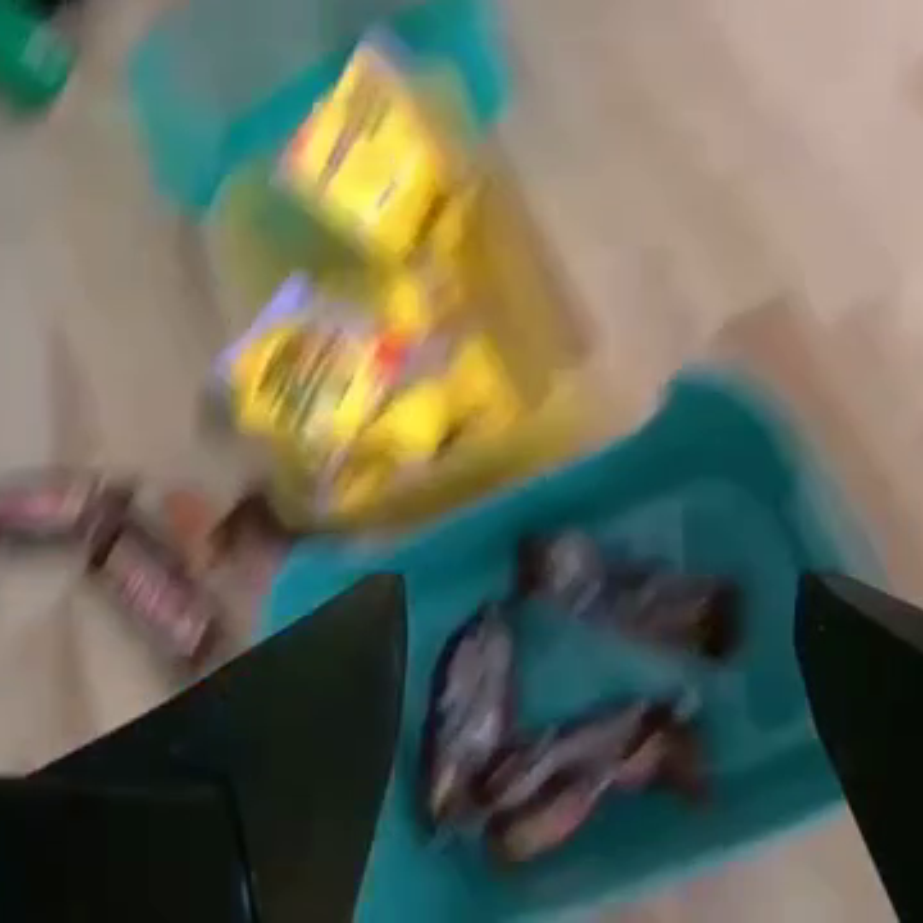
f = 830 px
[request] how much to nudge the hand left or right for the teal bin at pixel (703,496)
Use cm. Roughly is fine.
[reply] 6 to the right
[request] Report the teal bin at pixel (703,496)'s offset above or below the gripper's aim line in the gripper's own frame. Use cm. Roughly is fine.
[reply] 8 down
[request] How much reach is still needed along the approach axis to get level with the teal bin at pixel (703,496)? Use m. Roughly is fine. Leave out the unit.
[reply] 0.22
